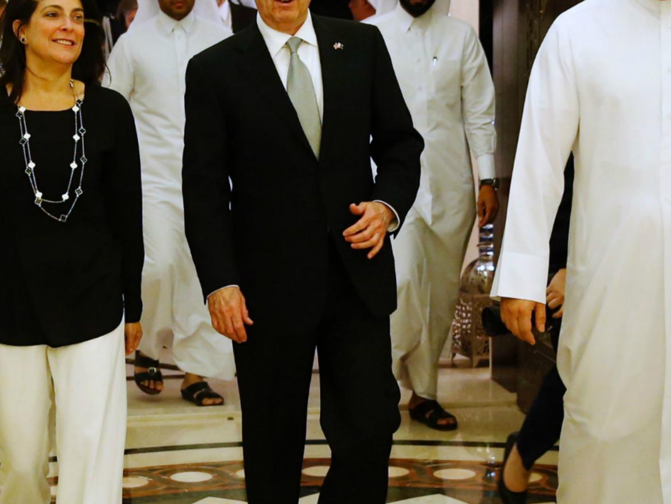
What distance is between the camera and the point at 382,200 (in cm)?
351

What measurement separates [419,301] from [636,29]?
2493 millimetres

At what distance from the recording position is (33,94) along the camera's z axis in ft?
11.1

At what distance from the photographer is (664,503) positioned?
11.1ft

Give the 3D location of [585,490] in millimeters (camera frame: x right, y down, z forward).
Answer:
(611, 582, 3614)

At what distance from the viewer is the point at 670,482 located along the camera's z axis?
3399 mm

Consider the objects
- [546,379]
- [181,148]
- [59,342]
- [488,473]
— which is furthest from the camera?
[181,148]

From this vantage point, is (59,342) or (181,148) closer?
(59,342)

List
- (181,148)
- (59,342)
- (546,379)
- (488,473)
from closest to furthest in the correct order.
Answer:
(59,342) → (546,379) → (488,473) → (181,148)

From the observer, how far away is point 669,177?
3345 mm

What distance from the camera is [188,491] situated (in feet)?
16.0

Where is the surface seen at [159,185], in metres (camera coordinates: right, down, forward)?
(-0.75, -0.28, 6.23)

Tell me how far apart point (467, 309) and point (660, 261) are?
3.58m

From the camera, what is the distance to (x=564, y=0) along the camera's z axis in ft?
17.5

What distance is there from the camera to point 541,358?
18.9 ft

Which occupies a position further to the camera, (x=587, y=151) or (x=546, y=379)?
(x=546, y=379)

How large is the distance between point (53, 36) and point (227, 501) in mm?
1951

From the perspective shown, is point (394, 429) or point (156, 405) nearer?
point (394, 429)

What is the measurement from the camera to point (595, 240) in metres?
3.46

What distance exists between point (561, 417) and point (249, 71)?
144cm

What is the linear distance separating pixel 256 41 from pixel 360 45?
10.2 inches

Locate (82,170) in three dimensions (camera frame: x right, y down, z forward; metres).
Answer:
(-0.57, -0.18, 3.33)

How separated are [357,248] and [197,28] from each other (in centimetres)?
315
